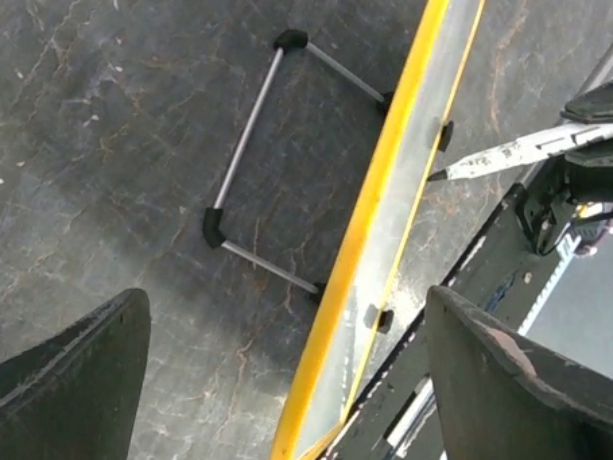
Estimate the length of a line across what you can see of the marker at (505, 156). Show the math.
Real size ~ 6.0 cm
Endpoints: (444, 177), (610, 123)
Size in the image = sqrt((610 - 444)**2 + (177 - 123)**2) = 175 px
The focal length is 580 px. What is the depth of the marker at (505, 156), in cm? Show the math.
Depth = focal length * real size / size in the image = 580 * 6.0 / 175 = 19.9 cm
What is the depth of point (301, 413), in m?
0.158
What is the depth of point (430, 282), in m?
0.504
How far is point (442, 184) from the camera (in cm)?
50.6
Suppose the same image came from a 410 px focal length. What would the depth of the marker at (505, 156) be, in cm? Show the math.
Depth = focal length * real size / size in the image = 410 * 6.0 / 175 = 14.1 cm
